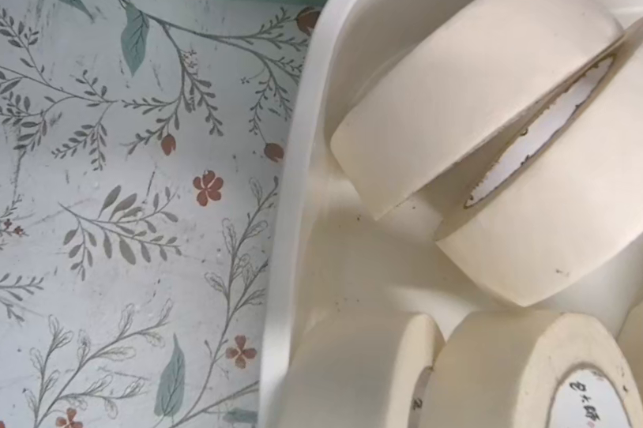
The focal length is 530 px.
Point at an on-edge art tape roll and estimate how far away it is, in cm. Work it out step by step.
Location: (526, 35)
Edge pixels: (430, 36), (501, 128)
Apparent size = √((501 - 430)² + (128 - 36)²) = 116 px
Real size ≈ 3.6 cm
Distance = focal length · real size / apparent size = 530 · 3.6 / 116 = 16.4 cm
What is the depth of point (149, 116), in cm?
28.6
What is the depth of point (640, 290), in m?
0.265
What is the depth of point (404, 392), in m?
0.164
